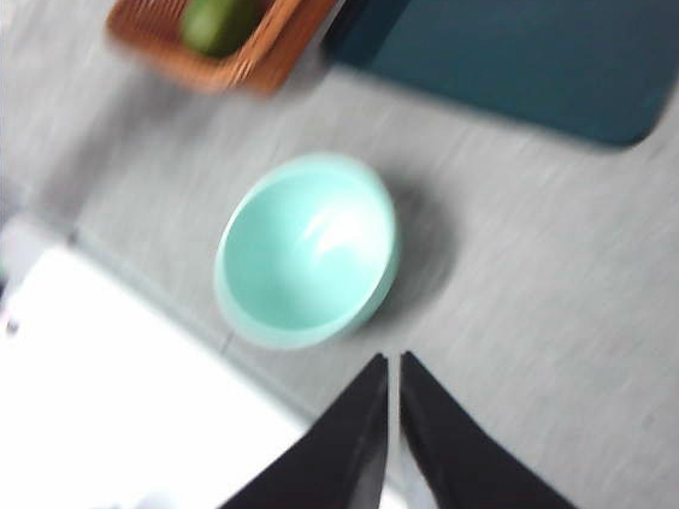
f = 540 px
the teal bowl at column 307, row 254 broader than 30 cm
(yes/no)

No.

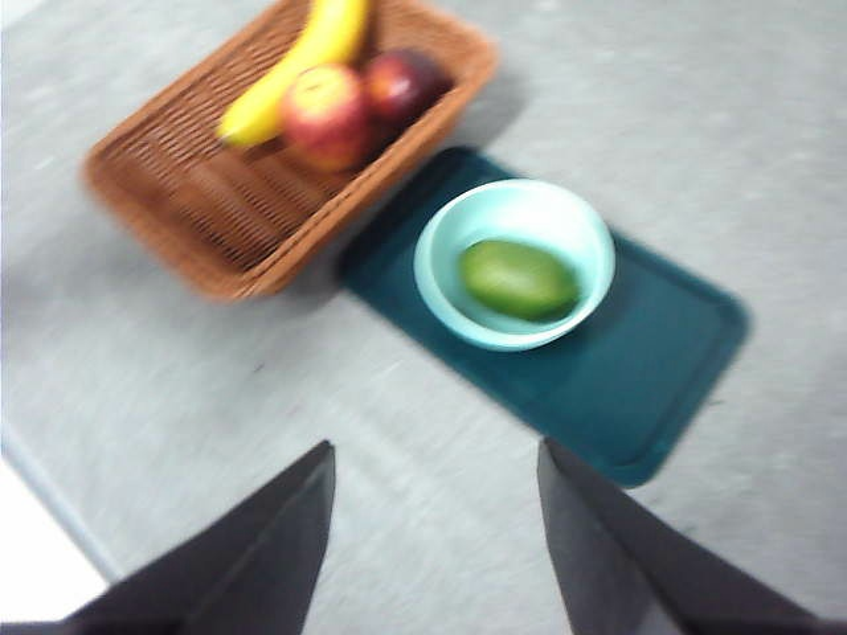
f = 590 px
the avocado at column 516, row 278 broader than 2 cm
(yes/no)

Yes.

